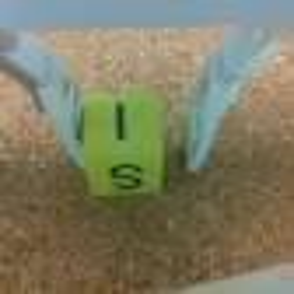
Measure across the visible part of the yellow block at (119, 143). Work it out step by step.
True size ≈ 3.0 cm
Opposite edges: (86, 146), (163, 141)
Size in the image = √((163 - 86)² + (146 - 141)²) = 77 px
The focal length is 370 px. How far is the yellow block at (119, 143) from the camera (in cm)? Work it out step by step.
Depth = focal length × true size / size in the image = 370 × 3.0 / 77 = 14.4 cm
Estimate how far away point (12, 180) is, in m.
0.182
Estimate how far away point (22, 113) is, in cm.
20.4
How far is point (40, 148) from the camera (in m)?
0.191
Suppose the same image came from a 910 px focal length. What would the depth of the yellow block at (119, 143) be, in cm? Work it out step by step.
Depth = focal length × true size / size in the image = 910 × 3.0 / 77 = 35.5 cm
